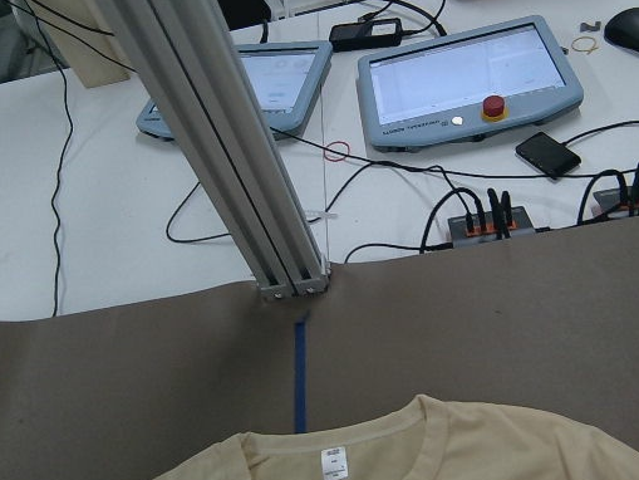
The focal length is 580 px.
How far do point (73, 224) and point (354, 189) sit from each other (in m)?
0.433

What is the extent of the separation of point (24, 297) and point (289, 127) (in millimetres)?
441

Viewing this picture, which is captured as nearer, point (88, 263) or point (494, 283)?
point (494, 283)

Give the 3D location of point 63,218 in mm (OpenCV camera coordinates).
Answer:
(-392, -34, 915)

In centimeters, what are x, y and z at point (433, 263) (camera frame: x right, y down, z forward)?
(11.2, 2.3, 56.4)

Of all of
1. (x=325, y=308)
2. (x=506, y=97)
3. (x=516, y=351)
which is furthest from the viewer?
(x=506, y=97)

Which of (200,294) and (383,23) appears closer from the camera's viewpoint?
(200,294)

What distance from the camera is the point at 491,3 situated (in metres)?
0.986

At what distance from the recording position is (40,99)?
115.2 centimetres

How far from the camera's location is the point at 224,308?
59.4 centimetres

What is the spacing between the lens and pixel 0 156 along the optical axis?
1060 mm

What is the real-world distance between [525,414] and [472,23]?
2.373ft

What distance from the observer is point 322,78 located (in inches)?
37.36

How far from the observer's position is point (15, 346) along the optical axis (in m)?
0.633

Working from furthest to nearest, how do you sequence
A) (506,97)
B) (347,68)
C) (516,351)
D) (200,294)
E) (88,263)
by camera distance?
(347,68) > (88,263) > (506,97) > (200,294) > (516,351)

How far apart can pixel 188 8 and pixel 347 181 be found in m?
0.480

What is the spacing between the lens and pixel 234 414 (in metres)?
0.521

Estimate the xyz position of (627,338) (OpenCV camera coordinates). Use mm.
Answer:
(256, 82, 470)

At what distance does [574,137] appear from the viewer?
755 mm

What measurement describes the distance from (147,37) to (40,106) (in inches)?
35.06

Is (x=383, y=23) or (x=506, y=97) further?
(x=383, y=23)

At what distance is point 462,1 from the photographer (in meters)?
1.007

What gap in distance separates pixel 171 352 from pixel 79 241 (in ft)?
1.225
